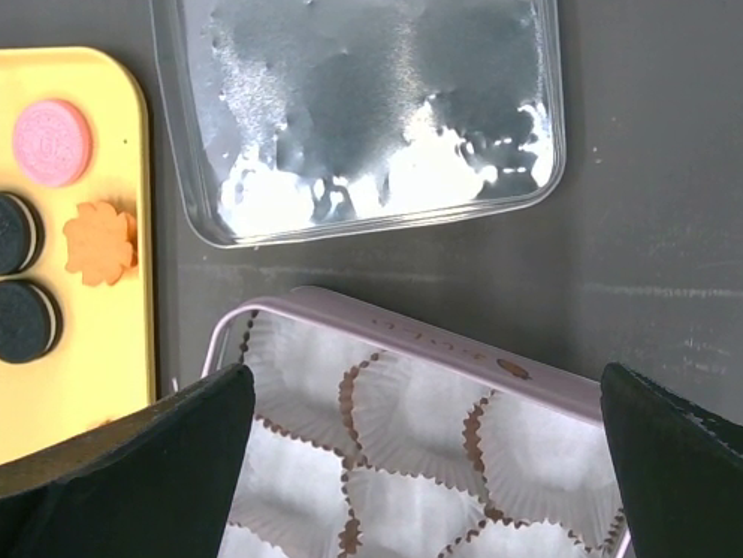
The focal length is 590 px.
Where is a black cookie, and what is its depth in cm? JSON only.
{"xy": [17, 314], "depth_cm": 31.0}
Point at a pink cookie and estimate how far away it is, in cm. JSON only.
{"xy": [50, 135], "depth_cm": 30.1}
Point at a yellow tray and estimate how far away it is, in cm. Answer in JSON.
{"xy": [93, 380], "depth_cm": 31.9}
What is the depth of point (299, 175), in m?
0.284
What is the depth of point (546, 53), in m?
0.255
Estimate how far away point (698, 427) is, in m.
0.101
